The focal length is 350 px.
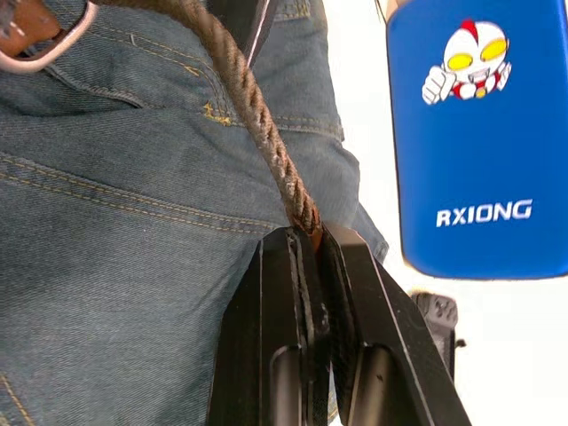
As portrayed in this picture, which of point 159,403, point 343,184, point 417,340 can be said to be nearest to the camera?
point 417,340

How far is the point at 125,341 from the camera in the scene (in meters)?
0.178

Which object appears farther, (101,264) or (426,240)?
(426,240)

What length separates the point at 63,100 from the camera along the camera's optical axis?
16.9cm

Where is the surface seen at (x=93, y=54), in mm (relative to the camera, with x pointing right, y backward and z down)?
(-98, -178, -80)

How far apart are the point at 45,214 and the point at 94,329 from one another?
59 mm

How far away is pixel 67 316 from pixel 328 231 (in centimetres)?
14.4

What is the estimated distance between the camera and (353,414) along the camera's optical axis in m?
0.064

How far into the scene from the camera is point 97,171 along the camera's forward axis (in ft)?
0.576

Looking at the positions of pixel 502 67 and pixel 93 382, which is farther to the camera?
pixel 502 67

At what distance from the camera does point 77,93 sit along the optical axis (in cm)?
17.3

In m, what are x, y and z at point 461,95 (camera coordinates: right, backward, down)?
(0.214, -0.417, -0.138)

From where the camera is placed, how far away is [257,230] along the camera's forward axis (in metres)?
0.232

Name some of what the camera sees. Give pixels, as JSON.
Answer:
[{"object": "silver buckle", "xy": [41, 40]}]

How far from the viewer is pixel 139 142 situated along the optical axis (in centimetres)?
19.2

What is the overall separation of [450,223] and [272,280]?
405mm

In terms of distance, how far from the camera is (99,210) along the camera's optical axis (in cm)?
17.5
